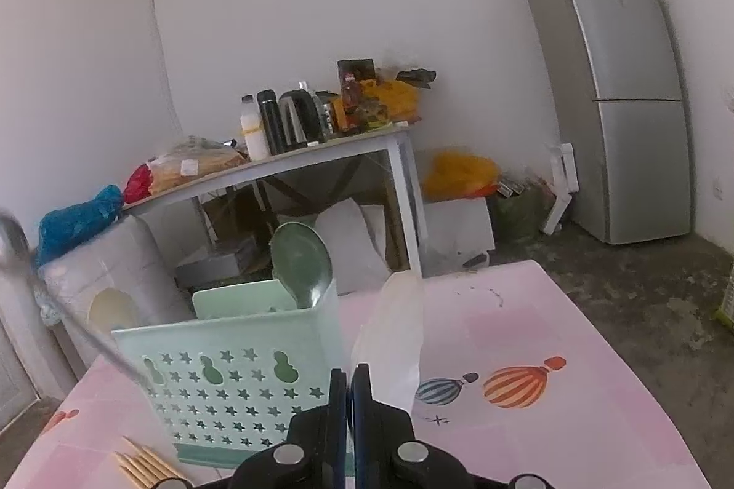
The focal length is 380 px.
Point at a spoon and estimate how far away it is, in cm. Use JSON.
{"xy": [300, 260], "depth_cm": 23.5}
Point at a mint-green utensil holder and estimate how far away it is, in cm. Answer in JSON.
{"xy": [232, 374], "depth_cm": 24.2}
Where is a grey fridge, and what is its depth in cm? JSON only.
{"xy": [608, 55], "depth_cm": 117.6}
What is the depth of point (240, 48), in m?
2.08
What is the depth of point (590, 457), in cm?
21.0
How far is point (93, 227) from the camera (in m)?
1.08
